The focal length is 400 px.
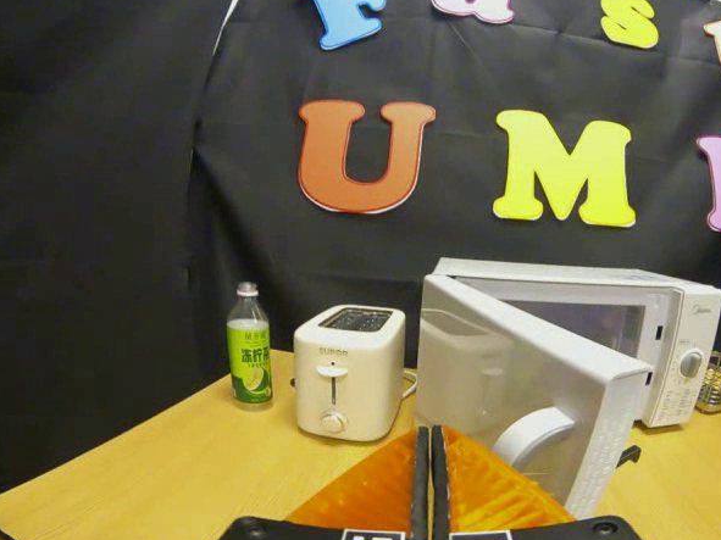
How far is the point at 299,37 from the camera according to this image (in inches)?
32.00

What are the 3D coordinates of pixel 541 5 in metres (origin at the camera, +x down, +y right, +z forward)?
(-0.780, 0.419, 0.702)

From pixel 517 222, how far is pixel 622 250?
0.252 metres

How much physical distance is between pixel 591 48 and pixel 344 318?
91.5 cm

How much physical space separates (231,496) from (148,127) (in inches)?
29.66

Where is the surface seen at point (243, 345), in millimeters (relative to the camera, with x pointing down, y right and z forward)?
(111, -156, 488)

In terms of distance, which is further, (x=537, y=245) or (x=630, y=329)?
(x=537, y=245)

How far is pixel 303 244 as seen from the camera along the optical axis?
2.698 ft

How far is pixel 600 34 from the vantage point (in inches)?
26.71

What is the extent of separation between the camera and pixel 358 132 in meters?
0.800

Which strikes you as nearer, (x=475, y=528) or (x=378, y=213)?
(x=475, y=528)

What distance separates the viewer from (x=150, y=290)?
740mm

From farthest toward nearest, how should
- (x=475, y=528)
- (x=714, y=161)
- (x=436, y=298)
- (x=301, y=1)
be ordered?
(x=301, y=1) > (x=714, y=161) > (x=436, y=298) > (x=475, y=528)

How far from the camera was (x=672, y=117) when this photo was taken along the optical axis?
25.82 inches

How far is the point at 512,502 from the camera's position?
8.6cm

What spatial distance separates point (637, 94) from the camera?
67.7 cm

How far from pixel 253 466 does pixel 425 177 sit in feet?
2.193

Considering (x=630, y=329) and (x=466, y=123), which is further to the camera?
(x=466, y=123)

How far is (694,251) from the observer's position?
2.122 feet

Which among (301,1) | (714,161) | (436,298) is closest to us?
(436,298)

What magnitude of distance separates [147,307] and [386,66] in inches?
31.28

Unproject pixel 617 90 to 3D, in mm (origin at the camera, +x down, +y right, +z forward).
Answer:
(-494, 592, 687)

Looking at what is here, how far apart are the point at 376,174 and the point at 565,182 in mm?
407
